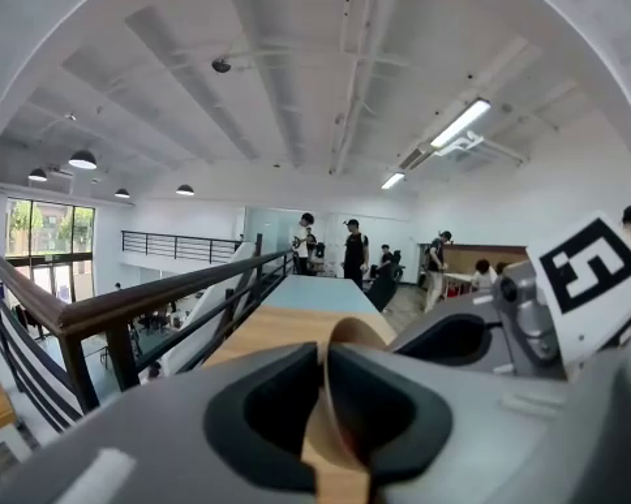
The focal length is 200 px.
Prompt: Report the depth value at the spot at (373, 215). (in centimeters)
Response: 614.7 cm

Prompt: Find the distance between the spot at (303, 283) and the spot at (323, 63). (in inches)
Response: 118.2 in

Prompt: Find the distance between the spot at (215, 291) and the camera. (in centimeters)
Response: 383.1 cm

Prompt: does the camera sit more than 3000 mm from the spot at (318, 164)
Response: yes

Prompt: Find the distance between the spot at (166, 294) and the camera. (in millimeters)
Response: 581 mm

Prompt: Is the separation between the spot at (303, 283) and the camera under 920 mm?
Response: no

